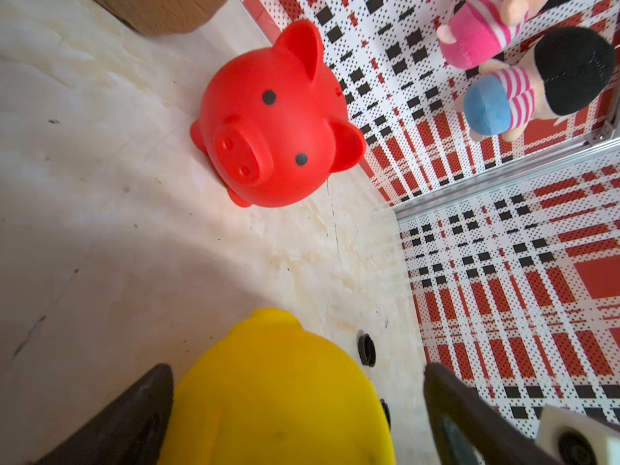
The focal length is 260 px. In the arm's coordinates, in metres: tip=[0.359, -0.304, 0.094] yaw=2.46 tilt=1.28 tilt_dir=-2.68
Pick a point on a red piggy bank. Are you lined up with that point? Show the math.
Red piggy bank: at (273, 131)
Spot straight below the gripper: (168, 389)
Offset right in the picture ≈ -0.016 m, ignoring height (the point only appears right of the landing spot because of the viewpoint)
Offset up in the picture ≈ 0.118 m
Picture right, in the arm's axes = (cos(yaw), sin(yaw)) = (cos(2.46), sin(2.46)) = (-0.777, 0.630)
Picture up, in the arm's axes = (-sin(yaw), cos(yaw)) = (-0.630, -0.777)
Move = offset right * picture right + offset up * picture up = -0.016 * (-0.777, 0.630) + 0.118 * (-0.630, -0.777) = (-0.062, -0.102) m
New position = tip + move = (0.359, -0.304) + (-0.062, -0.102) = (0.297, -0.406) m
Distance to move = sqrt((-0.062)^2 + (-0.102)^2) = 0.119 m
Lined up (within 0.02 m)? 0.119 >= 0.02, so no
